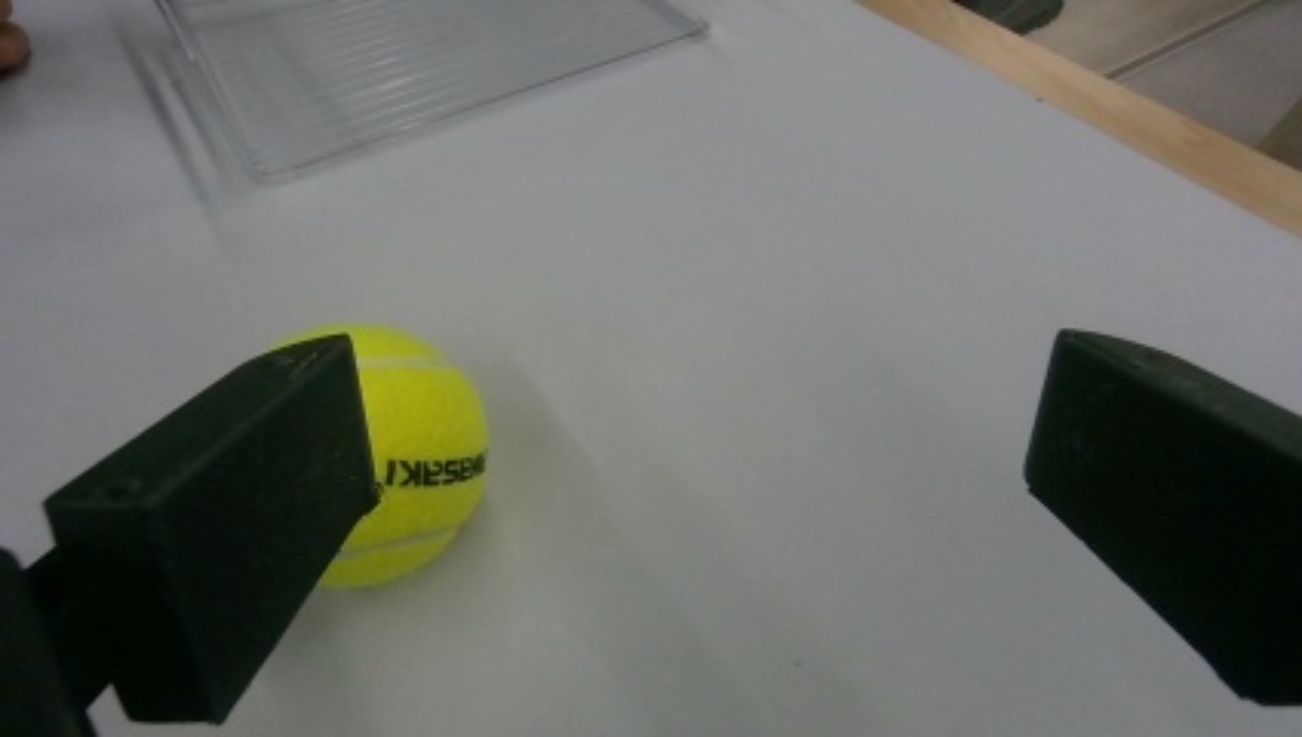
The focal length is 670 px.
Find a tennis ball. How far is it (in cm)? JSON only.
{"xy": [428, 425], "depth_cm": 15.5}
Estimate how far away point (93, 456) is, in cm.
20.6
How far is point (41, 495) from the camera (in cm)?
19.7
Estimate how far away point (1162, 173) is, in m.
0.322
